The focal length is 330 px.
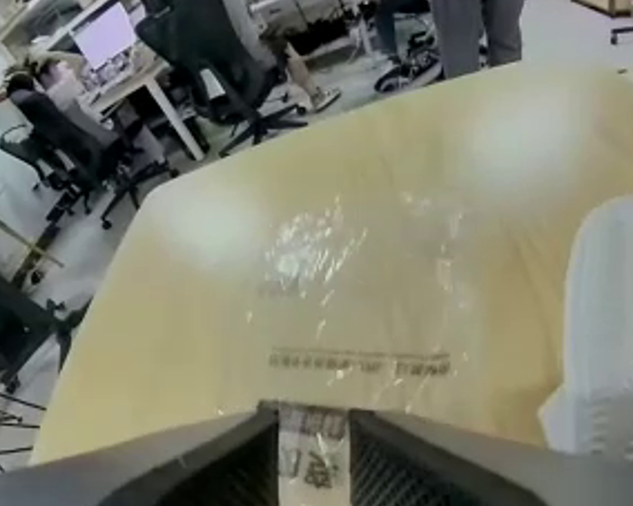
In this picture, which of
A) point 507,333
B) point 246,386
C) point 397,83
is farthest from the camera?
point 397,83

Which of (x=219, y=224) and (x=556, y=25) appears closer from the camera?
(x=219, y=224)

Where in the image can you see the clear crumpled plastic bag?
(353,250)

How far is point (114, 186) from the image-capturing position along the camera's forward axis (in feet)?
8.588

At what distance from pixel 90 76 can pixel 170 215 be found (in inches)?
129.42

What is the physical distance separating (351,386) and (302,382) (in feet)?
0.101

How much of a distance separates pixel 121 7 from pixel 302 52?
1642 mm

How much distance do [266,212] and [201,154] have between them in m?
2.387

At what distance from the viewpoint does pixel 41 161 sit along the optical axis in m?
2.438

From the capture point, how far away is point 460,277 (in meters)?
0.201

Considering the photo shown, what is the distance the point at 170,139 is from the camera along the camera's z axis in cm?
285.4

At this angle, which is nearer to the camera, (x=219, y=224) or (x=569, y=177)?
(x=569, y=177)

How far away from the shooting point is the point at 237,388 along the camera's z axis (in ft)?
0.675

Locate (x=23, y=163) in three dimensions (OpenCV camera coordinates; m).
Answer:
(-2.924, -0.889, 2.664)

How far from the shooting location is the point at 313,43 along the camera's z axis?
284.5cm

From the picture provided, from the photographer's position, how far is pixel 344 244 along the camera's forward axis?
10.10 inches

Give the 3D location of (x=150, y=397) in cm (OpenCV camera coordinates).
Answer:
(-12.3, 10.8, 22.3)

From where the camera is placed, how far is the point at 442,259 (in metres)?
0.215
